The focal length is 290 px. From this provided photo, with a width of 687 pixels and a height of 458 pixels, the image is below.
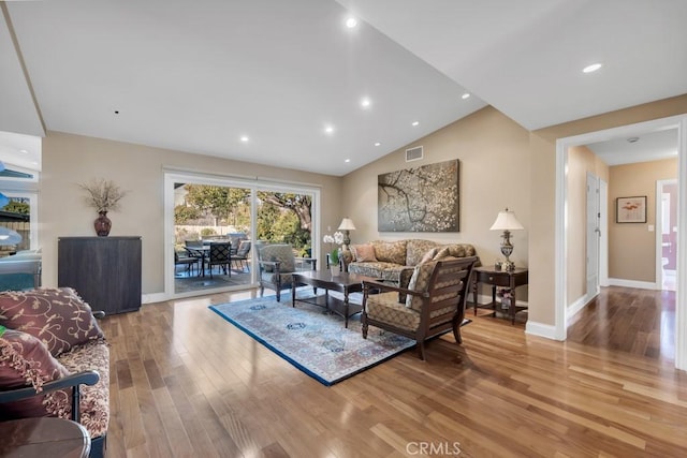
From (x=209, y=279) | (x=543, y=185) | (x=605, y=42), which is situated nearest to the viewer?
(x=605, y=42)

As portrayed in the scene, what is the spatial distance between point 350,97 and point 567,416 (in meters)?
4.02

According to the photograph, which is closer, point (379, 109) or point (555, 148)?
point (555, 148)

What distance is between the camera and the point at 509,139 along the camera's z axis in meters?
4.58

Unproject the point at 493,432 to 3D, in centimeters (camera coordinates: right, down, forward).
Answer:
(94, 128, 181)

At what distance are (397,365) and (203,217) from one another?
4.78 m

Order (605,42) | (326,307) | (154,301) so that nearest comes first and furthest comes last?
(605,42)
(326,307)
(154,301)

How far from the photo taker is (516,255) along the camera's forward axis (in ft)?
14.8

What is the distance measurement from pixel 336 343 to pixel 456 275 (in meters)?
1.46

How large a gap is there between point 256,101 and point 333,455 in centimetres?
399

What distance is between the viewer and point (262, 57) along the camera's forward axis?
3.09 meters

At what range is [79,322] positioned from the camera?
2.01 metres

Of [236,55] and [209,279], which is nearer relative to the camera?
[236,55]

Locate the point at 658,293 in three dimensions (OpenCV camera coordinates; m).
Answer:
(5.86, 1.20, 5.37)

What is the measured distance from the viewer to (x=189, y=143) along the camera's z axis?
16.2 ft

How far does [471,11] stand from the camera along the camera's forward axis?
190cm

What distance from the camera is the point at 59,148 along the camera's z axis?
13.7ft

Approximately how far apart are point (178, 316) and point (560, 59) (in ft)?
16.9

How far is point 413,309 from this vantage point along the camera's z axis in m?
2.84

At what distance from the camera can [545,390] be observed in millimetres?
2266

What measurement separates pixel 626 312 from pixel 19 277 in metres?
8.05

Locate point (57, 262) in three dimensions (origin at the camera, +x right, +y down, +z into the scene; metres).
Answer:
(-4.04, 0.47, 4.08)
